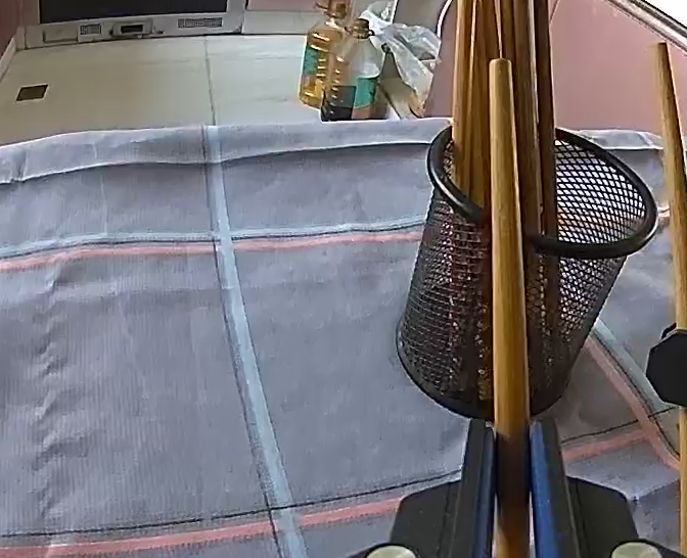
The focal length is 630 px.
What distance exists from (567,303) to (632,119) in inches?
28.10

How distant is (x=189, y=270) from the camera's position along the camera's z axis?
0.30 metres

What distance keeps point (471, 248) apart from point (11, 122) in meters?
1.95

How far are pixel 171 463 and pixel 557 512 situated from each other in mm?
176

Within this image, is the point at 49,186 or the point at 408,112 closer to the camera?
the point at 49,186

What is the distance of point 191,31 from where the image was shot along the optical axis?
7.550ft

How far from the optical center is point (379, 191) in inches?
14.31

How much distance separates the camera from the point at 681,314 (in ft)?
0.47

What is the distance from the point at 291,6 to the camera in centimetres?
233.6

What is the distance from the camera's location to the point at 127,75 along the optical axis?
6.632 feet

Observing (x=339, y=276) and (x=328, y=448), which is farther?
(x=339, y=276)

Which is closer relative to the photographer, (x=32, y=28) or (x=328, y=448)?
(x=328, y=448)

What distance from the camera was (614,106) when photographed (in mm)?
842

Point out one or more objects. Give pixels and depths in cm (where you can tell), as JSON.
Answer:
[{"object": "black mesh holder", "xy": [531, 282]}, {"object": "checked tablecloth", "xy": [43, 333], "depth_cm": 26.1}, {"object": "upright chopstick", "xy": [505, 231], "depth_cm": 13.8}]

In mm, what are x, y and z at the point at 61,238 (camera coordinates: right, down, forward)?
(-148, -20, 303)

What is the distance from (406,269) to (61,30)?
7.668 feet

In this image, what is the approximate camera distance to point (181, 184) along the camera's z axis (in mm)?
347

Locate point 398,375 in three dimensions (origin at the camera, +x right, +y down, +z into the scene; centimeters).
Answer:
(2.3, 4.2, 27.1)
